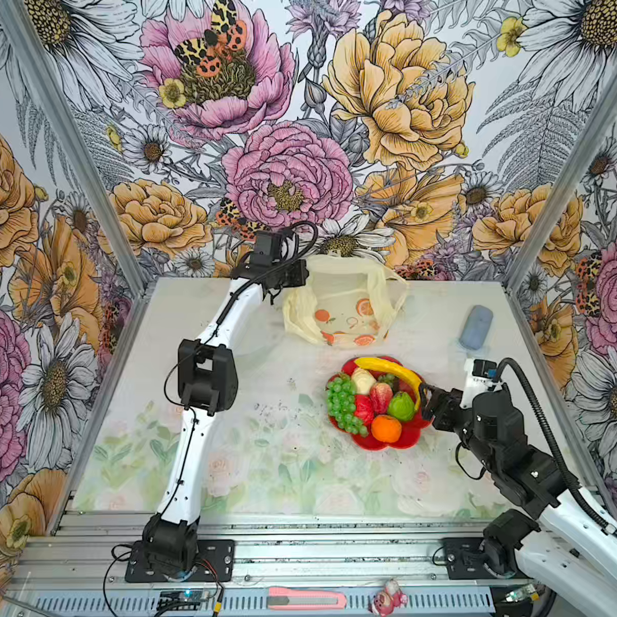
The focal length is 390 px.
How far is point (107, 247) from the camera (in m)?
1.094
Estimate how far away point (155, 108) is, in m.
0.877
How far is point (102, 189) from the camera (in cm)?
100.8
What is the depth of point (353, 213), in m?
1.085
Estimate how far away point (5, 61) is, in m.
0.728
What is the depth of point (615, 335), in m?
0.861
